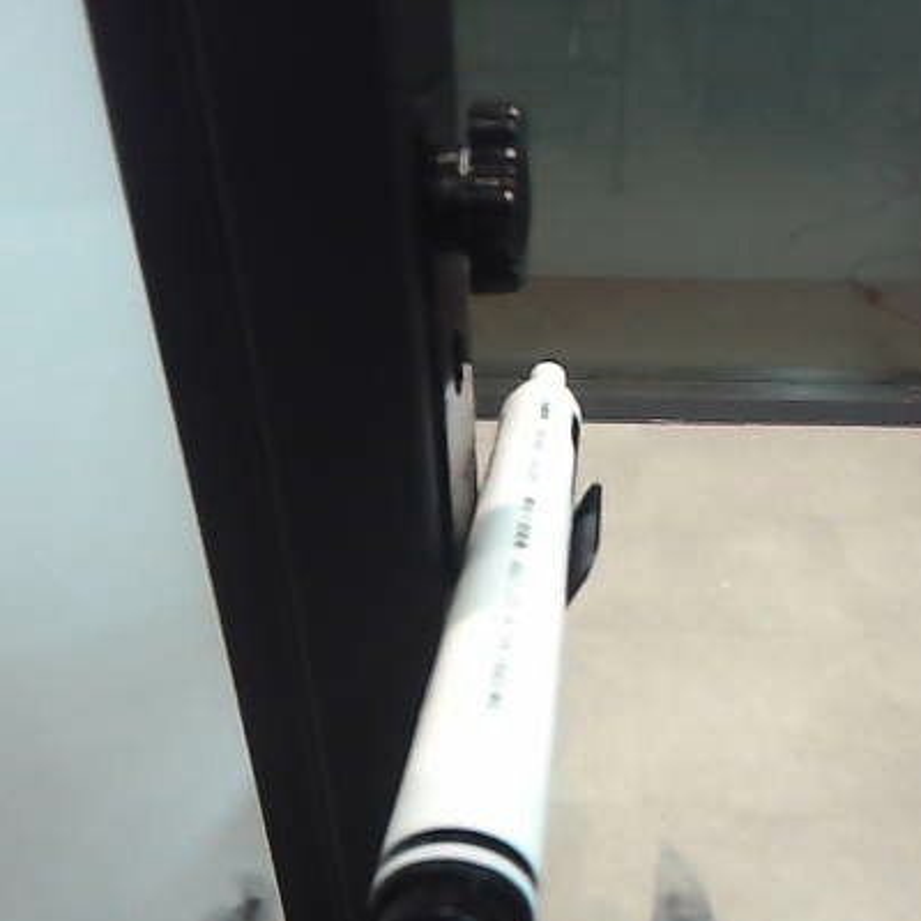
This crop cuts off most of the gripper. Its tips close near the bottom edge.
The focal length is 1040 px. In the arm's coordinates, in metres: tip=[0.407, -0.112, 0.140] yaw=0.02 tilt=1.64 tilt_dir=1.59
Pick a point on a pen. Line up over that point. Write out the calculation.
Pen: pixel (500, 661)
Going straight down, the gripper lands at: (465, 917)
Offset right in the image ≈ 0.001 m
Offset up in the image ≈ 0.030 m
Image right, in the arm's axes = (cos(yaw), sin(yaw)) = (cos(0.02), sin(0.02)) = (1.000, 0.020)
Image up, in the arm's axes = (-sin(yaw), cos(yaw)) = (-0.020, 1.000)
Move = offset right × image right + offset up × image up = 0.001 × (1.000, 0.020) + 0.030 × (-0.020, 1.000) = (0.000, 0.030) m
Target = tip + move = (0.407, -0.112) + (0.000, 0.030) = (0.407, -0.082) m
Distance to move = √(0.000² + 0.030²) = 0.030 m
Lined up before the move (within 0.02 m)? 0.030 ≥ 0.02, so no
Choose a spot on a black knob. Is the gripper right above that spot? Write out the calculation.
Black knob: pixel (482, 192)
Going straight down, the gripper lands at: (465, 917)
Offset right in the image ≈ -0.002 m
Offset up in the image ≈ 0.054 m
Image right, in the arm's axes = (cos(yaw), sin(yaw)) = (cos(0.02), sin(0.02)) = (1.000, 0.020)
Image up, in the arm's axes = (-sin(yaw), cos(yaw)) = (-0.020, 1.000)
Move = offset right × image right + offset up × image up = -0.002 × (1.000, 0.020) + 0.054 × (-0.020, 1.000) = (-0.003, 0.054) m
Target = tip + move = (0.407, -0.112) + (-0.003, 0.054) = (0.404, -0.058) m
Distance to move = √((-0.003)² + 0.054²) = 0.054 m
Lined up (within 0.02 m)? 0.054 ≥ 0.02, so no
